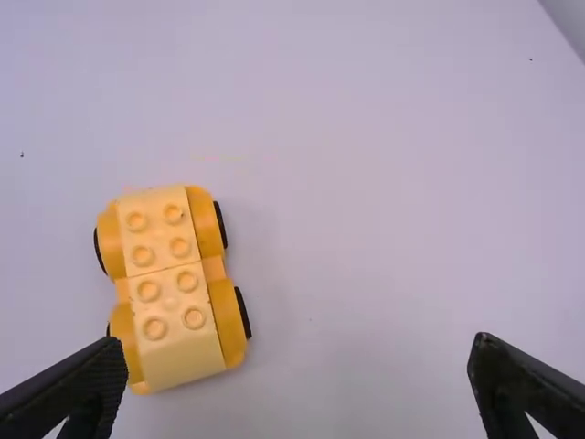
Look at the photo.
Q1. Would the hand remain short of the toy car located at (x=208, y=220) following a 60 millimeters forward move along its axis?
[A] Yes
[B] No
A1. [A] Yes

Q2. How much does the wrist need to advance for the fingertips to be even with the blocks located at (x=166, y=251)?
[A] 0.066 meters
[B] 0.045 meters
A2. [A] 0.066 meters

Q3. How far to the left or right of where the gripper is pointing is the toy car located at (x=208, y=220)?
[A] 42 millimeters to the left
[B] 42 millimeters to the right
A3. [A] 42 millimeters to the left

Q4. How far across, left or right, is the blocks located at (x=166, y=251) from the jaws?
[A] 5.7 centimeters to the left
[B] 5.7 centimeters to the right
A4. [A] 5.7 centimeters to the left

